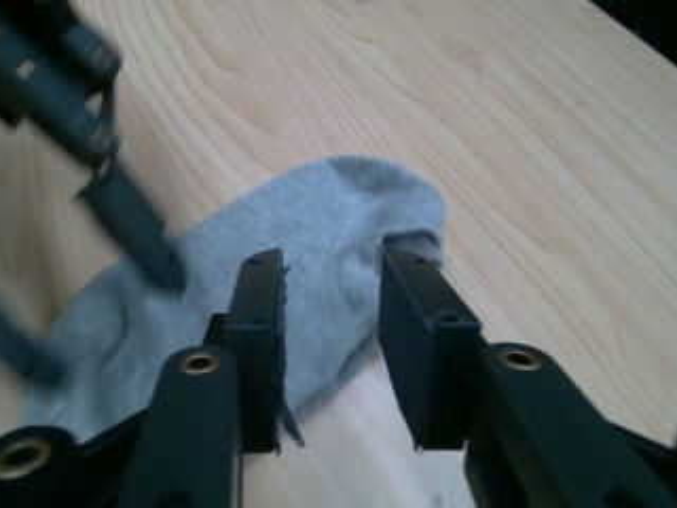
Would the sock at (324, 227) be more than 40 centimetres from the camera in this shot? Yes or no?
no

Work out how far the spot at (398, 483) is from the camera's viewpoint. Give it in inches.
about 6.2 inches

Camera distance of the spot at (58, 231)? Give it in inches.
about 6.9 inches

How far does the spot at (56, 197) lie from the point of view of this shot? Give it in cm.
about 18.5 centimetres

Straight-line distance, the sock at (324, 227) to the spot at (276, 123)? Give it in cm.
about 7.8 centimetres

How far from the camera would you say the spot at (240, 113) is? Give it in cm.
about 24.1 centimetres

